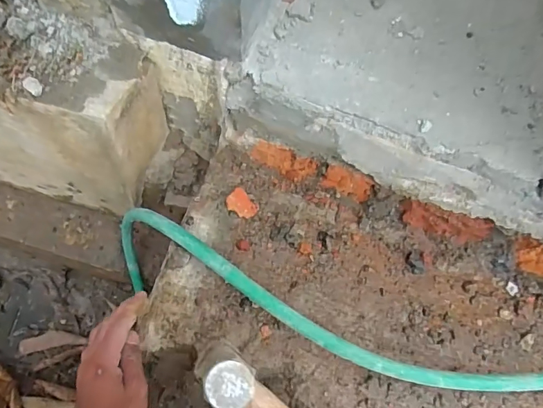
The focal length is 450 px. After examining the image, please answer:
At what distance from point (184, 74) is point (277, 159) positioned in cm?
16.3

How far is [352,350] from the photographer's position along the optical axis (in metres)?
0.495

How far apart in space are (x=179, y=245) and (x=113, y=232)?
1.057 ft

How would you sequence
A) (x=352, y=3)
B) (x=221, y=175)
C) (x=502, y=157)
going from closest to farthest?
(x=502, y=157) → (x=352, y=3) → (x=221, y=175)

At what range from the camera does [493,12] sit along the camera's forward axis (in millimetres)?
563

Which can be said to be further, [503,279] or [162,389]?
[503,279]

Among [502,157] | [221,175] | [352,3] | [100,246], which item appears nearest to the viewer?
[502,157]

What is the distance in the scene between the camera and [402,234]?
61.0 centimetres

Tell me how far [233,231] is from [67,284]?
0.524 metres

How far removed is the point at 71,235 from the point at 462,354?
26.23 inches

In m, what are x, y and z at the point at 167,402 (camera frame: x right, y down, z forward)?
(-0.121, 0.231, 0.517)

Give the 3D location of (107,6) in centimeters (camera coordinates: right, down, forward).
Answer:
(-18.3, -21.9, 48.9)

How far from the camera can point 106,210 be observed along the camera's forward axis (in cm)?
82.1

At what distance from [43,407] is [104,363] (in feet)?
1.714

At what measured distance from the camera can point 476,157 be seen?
0.488 meters

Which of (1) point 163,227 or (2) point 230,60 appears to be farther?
(1) point 163,227

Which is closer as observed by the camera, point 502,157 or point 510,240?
point 502,157

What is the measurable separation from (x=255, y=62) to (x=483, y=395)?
468 millimetres

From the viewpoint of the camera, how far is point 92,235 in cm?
82.0

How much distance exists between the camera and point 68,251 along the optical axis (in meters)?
0.810

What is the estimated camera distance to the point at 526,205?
51.6 centimetres

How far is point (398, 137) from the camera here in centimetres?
50.3

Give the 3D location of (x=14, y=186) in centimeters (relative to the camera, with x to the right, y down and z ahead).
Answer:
(-48.8, -3.4, 82.4)
